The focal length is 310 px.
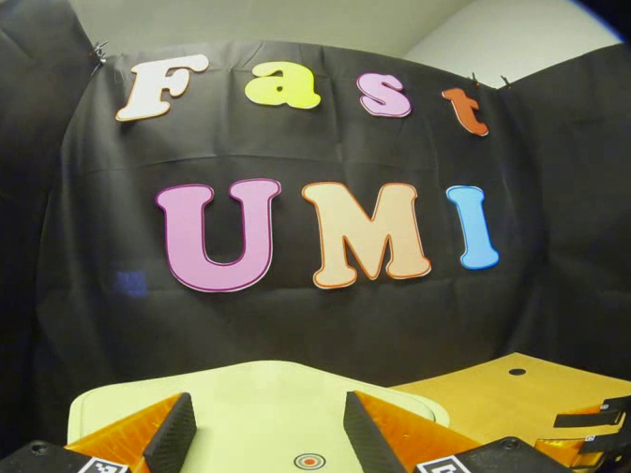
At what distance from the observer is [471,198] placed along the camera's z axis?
859 mm

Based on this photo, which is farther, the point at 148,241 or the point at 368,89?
the point at 368,89

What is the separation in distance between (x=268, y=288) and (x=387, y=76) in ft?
3.02

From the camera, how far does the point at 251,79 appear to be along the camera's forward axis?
2.627 ft

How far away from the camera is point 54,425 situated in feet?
1.36

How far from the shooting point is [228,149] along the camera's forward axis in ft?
2.32

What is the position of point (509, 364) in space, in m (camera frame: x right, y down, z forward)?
(0.626, 0.417, 0.710)

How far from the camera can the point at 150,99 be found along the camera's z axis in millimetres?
711

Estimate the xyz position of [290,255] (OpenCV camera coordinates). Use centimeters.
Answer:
(-5.7, 4.8, 68.1)

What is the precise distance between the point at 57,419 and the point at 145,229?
677 millimetres

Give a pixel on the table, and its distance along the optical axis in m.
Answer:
(499, 392), 0.544 m

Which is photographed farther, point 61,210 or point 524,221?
point 524,221

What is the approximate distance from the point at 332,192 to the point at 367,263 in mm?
216

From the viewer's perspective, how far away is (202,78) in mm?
768

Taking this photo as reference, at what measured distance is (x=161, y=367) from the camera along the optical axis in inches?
22.36

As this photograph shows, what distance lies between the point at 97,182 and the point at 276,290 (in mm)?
572

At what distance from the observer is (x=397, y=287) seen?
0.73 meters

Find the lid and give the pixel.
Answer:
(246, 467)
